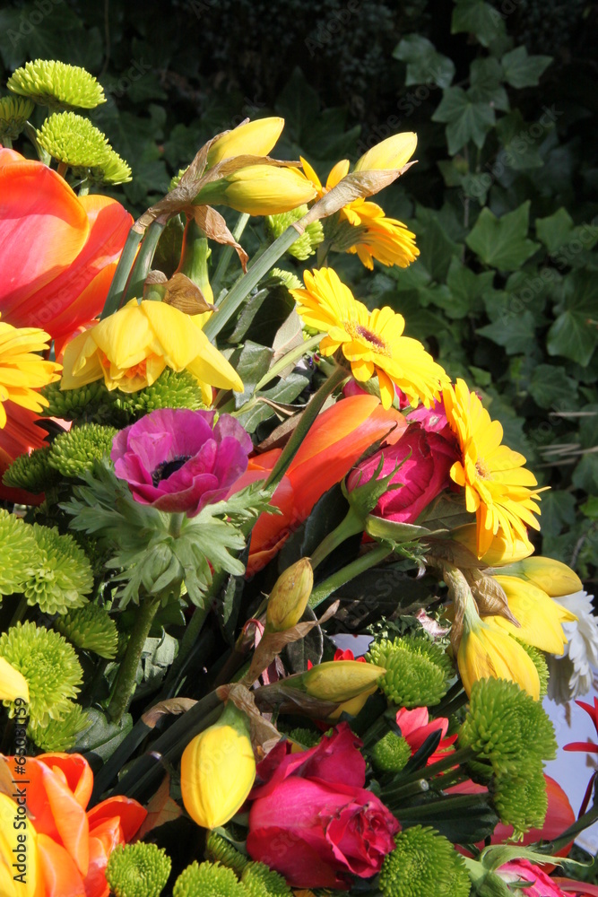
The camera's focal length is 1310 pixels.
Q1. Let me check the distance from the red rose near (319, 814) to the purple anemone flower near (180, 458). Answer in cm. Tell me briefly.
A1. I'd say 13.8 centimeters.

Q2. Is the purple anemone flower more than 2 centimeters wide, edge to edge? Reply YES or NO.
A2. YES.

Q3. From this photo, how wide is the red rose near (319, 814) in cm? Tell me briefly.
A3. The red rose near (319, 814): about 5.6 centimeters.

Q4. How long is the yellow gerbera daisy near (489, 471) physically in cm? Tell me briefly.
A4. Roughly 7.0 centimeters.

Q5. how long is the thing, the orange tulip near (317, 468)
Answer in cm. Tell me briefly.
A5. Approximately 9.4 centimeters.

